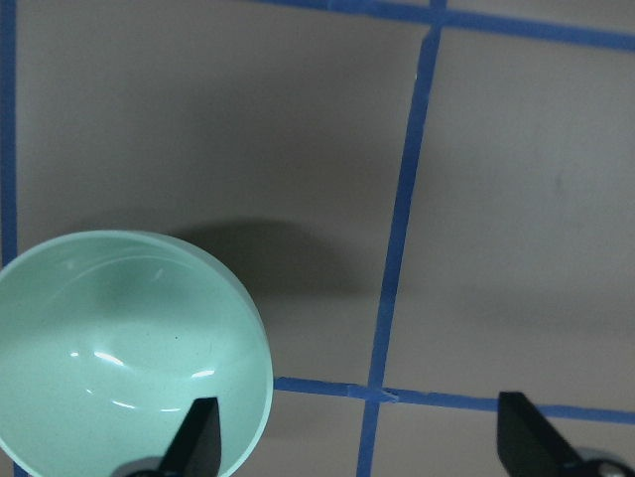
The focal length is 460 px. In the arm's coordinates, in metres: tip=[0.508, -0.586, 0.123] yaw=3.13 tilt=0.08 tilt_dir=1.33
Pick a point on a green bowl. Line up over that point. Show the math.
Green bowl: at (126, 325)
Going straight down, the gripper lands at: (345, 294)
Offset right in the image ~ -0.133 m
Offset up in the image ~ -0.014 m
Image right, in the arm's axes = (cos(yaw), sin(yaw)) = (cos(3.13), sin(3.13)) = (-1.000, 0.012)
Image up, in the arm's axes = (-sin(yaw), cos(yaw)) = (-0.012, -1.000)
Move = offset right * image right + offset up * image up = -0.133 * (-1.000, 0.012) + (-0.014) * (-0.012, -1.000) = (0.133, 0.012) m
New position = tip + move = (0.508, -0.586) + (0.133, 0.012) = (0.641, -0.574) m
Distance to move = sqrt(0.133**2 + 0.012**2) = 0.134 m
Lined up already (within 0.02 m)? 0.134 >= 0.02, so no
